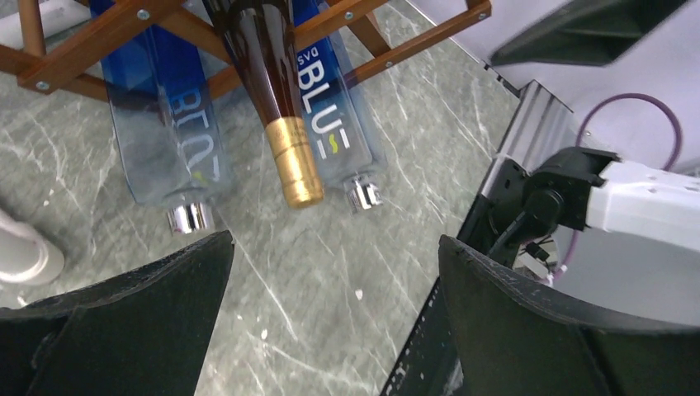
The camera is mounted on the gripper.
Which way the blue bottle located at (166,128) moves to reach the gold cap located at (302,186), left or right in the image: right.
As the camera sees it, getting the dark wine bottle located at (253,26) to the gold cap located at (302,186) takes a move of 1.4 inches to the right, 4.6 inches down and 0.3 inches back.
Toward the blue bottle located at (166,128), the dark wine bottle located at (253,26) must move in the image in this vertical direction: down.
